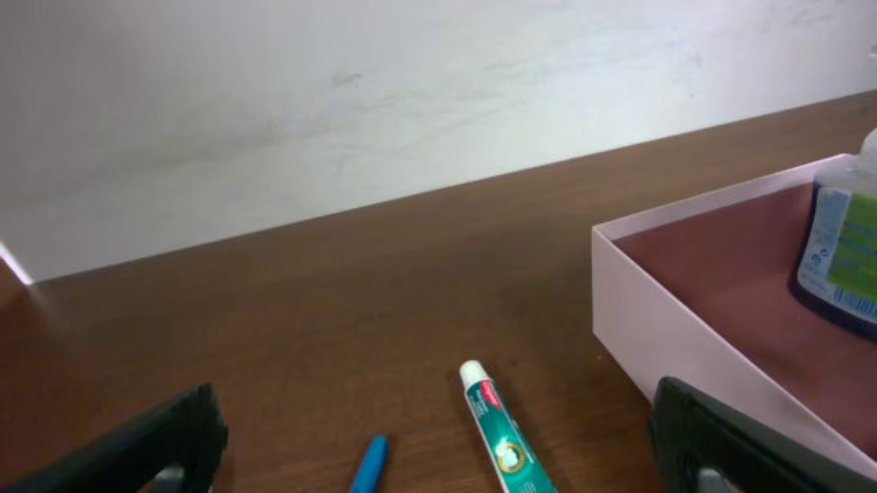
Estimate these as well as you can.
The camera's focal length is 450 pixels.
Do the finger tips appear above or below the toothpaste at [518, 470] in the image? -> above
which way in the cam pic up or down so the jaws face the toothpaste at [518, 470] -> down
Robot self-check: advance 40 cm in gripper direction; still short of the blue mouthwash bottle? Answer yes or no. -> no
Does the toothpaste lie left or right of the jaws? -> right
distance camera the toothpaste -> approximately 23.5 cm
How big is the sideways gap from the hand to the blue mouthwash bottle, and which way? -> right: 25.4 cm
